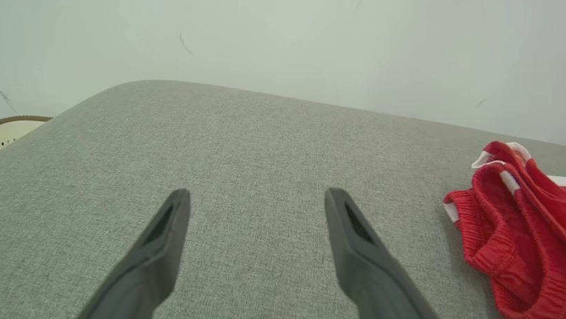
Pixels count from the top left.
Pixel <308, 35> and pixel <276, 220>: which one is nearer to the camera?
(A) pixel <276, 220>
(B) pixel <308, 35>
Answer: (A)
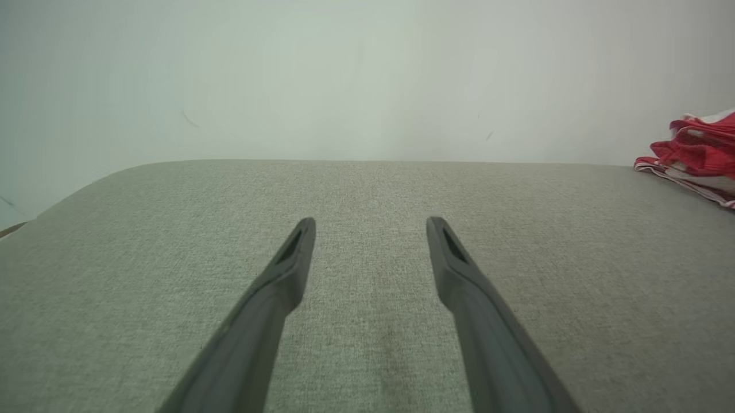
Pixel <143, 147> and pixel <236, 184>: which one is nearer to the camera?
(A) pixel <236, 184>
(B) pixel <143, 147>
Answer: (A)
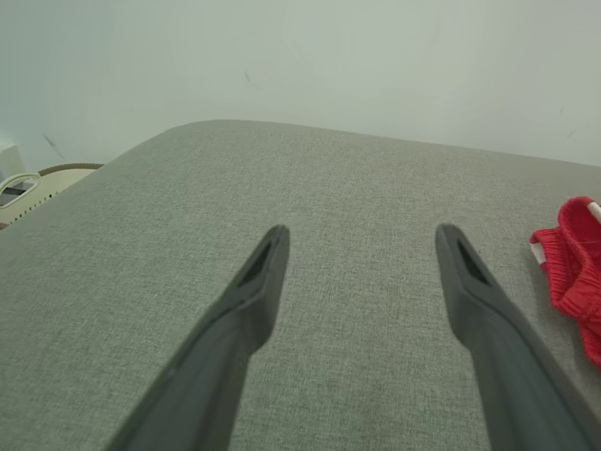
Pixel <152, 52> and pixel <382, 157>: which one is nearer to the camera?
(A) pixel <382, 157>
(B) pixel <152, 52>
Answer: (A)
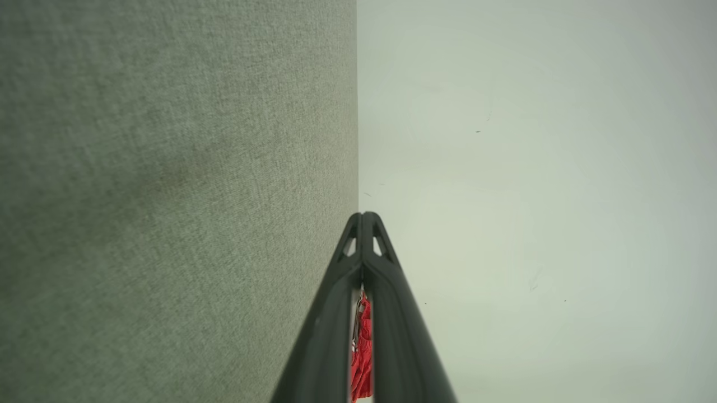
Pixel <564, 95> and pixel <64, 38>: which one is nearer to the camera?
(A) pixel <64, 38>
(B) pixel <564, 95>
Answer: (A)
